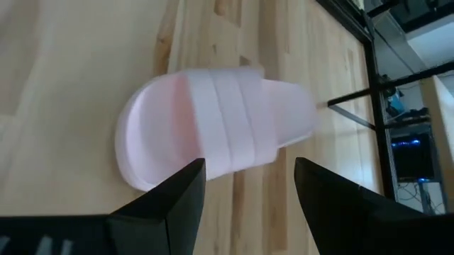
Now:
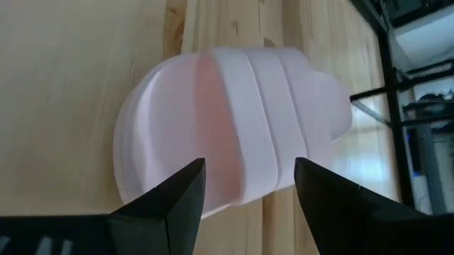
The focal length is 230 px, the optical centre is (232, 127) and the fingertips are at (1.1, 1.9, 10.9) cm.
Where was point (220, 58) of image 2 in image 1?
[191, 78]
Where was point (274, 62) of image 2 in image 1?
[230, 80]
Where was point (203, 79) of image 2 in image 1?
[179, 93]
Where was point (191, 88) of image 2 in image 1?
[170, 100]
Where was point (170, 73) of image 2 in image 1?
[154, 90]
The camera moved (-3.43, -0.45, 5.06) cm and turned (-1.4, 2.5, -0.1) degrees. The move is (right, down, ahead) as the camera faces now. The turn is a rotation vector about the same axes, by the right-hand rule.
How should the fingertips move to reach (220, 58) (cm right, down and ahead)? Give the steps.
In image 1: (191, 78)
Lens distortion: small
Corrected for the turn = (191, 78) rotated by (1.4, -2.5, 0.1) degrees = (180, 72)
Parallax in x = 180 - 220 = -40 px
Pixels from centre = 180 - 232 = -52 px
Depth = (focal length · move right - pixels from centre · move ahead) / parallax = (230 · (-3.43) - (-52) · 5.06) / (-40) = (-788.9 - (-263.12)) / (-40) = -525.78 / (-40) = 13.1 cm
Right of the camera = (x - centre x) · depth / focal length = (220 - 232) · 13.1 / 230 = -0.7 cm
Down from the camera = (y - centre y) · depth / focal length = (58 - 127) · 13.1 / 230 = -3.9 cm
From the fingertips = (right, down, depth) - fingertips = (-0.7, -3.9, 13.1) - (1.1, 1.9, 10.9) = (-1.8, -5.8, 2.2) cm
Between the fingers? no
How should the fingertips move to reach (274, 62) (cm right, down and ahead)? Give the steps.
In image 1: (230, 80)
Lens distortion: small
Corrected for the turn = (230, 80) rotated by (1.4, -2.5, 0.1) degrees = (220, 74)
Parallax in x = 220 - 274 = -54 px
Pixels from centre = 220 - 232 = -12 px
Depth = (focal length · move right - pixels from centre · move ahead) / parallax = (230 · (-3.43) - (-12) · 5.06) / (-54) = (-788.9 - (-60.72)) / (-54) = -728.18 / (-54) = 13.5 cm
Right of the camera = (x - centre x) · depth / focal length = (274 - 232) · 13.5 / 230 = 2.5 cm
Down from the camera = (y - centre y) · depth / focal length = (62 - 127) · 13.5 / 230 = -3.8 cm
From the fingertips = (right, down, depth) - fingertips = (2.5, -3.8, 13.5) - (1.1, 1.9, 10.9) = (1.4, -5.7, 2.6) cm
Between the fingers? no
